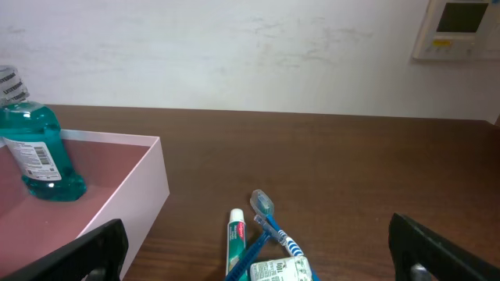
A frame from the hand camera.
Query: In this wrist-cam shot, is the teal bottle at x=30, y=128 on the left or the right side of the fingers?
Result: left
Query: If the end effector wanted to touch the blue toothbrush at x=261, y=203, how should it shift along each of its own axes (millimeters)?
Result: right 16, down 135, forward 187
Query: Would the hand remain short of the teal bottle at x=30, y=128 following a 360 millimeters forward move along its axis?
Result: no
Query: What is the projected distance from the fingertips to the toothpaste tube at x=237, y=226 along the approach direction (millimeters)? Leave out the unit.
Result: 143
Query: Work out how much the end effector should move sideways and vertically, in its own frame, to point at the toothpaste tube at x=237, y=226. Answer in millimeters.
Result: left 13, down 133
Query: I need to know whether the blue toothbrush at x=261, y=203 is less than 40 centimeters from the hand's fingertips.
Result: yes
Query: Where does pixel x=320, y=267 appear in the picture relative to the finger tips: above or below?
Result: below
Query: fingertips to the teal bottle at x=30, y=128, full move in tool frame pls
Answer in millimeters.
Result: left 242, down 33, forward 184
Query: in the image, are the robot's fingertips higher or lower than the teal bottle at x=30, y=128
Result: lower
